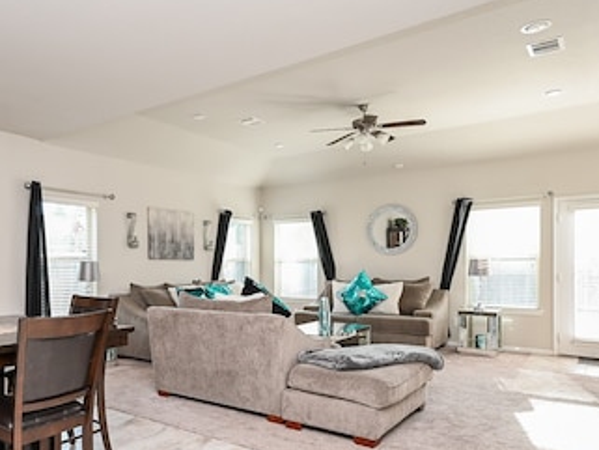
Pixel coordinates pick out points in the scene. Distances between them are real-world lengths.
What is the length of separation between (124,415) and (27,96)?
2757 millimetres

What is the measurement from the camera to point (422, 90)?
5.24 metres

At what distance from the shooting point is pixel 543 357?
691 cm

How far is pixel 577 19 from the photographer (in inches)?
154

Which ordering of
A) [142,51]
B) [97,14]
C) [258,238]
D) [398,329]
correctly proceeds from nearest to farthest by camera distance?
[97,14]
[142,51]
[398,329]
[258,238]

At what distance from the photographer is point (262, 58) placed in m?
3.61

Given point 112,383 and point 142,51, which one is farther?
point 112,383

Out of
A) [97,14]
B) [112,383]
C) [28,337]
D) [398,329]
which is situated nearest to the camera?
[28,337]

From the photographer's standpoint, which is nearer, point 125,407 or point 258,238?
point 125,407

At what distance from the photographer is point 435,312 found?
703 centimetres

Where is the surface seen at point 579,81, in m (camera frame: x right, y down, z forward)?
(2.42, -1.25, 5.27)

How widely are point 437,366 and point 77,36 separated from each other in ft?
11.4

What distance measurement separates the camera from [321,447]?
10.5ft

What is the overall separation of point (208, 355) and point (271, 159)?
483 centimetres

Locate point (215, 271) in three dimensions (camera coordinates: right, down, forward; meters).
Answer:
(-1.43, 0.79, 8.04)

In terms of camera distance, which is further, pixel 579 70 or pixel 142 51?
pixel 579 70

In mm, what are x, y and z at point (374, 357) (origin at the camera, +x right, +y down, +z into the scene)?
(494, 959, 3659)

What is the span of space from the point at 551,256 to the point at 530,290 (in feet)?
1.65

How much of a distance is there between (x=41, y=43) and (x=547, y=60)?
3954mm

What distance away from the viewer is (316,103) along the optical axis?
5521mm

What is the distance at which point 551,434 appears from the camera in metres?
3.79

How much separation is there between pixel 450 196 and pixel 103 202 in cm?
494

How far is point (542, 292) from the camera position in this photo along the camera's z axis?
724 cm
